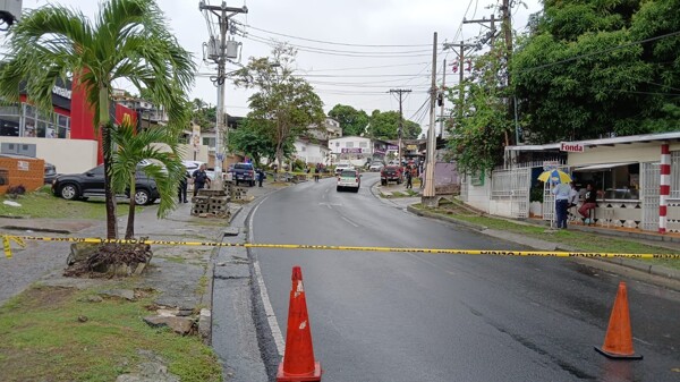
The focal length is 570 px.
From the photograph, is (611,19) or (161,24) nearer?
(161,24)

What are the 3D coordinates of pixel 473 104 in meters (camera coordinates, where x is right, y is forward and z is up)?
(6.08, 26.06, 3.94)

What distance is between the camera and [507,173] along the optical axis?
23938 mm

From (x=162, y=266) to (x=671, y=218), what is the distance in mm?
14217

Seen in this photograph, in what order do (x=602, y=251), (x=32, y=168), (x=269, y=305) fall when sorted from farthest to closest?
(x=32, y=168), (x=602, y=251), (x=269, y=305)

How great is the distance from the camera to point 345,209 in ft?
89.0

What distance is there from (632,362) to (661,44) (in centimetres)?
1602

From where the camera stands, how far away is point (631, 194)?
18.2 m

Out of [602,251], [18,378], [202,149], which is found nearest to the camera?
[18,378]

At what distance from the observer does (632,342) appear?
20.9 feet

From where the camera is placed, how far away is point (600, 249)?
1395cm

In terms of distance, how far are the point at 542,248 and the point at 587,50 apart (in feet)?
27.1

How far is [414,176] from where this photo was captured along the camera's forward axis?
201 feet

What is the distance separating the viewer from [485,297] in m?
8.47

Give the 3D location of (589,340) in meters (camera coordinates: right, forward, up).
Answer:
(2.80, 6.40, -1.68)

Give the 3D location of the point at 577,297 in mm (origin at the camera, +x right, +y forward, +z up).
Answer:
(3671, 8820, -1647)

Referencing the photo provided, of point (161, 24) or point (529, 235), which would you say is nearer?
point (161, 24)

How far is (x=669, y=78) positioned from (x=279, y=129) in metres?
35.6

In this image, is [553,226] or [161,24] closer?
[161,24]

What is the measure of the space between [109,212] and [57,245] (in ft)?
12.1

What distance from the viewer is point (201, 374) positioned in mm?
4859

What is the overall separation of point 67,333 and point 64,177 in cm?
1808

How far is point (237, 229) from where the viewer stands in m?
17.1
